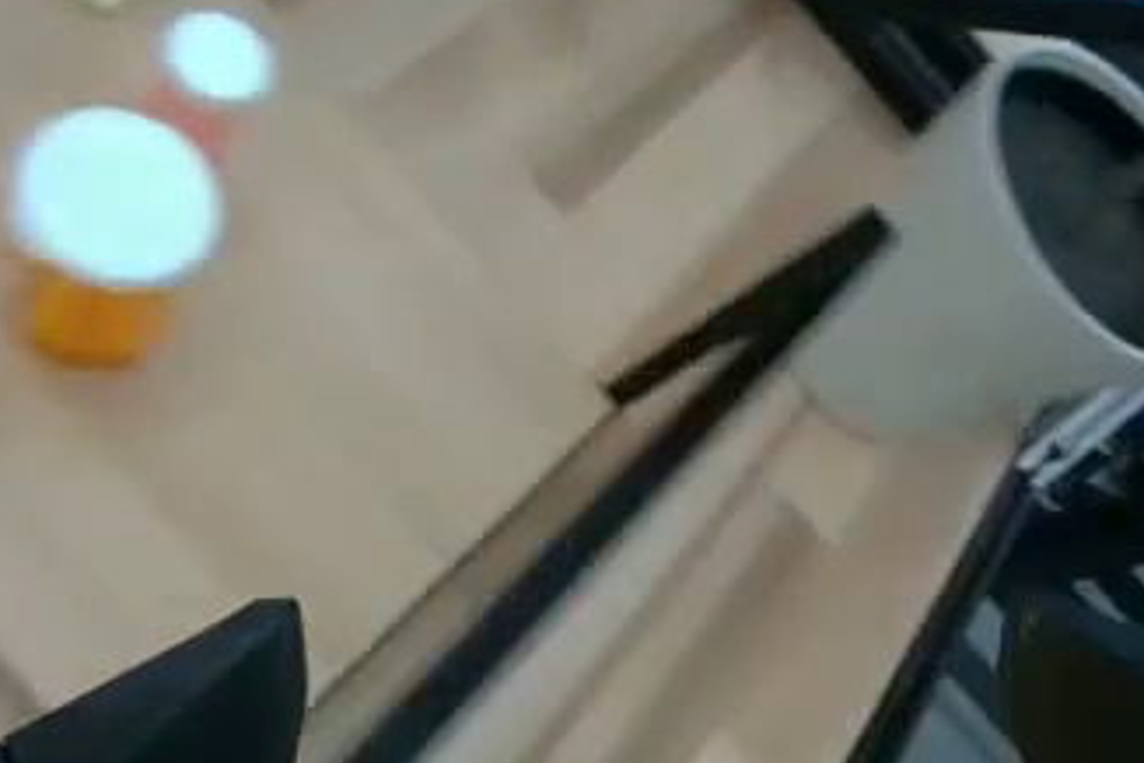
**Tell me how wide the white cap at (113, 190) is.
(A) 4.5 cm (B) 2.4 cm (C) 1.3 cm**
(A) 4.5 cm

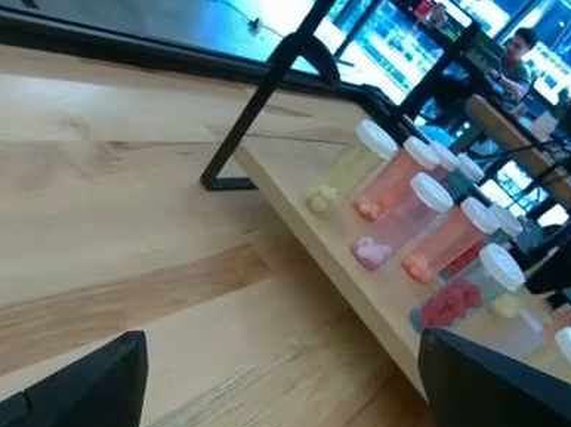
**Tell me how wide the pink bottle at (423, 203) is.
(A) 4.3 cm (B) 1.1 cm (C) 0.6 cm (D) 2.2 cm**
(D) 2.2 cm

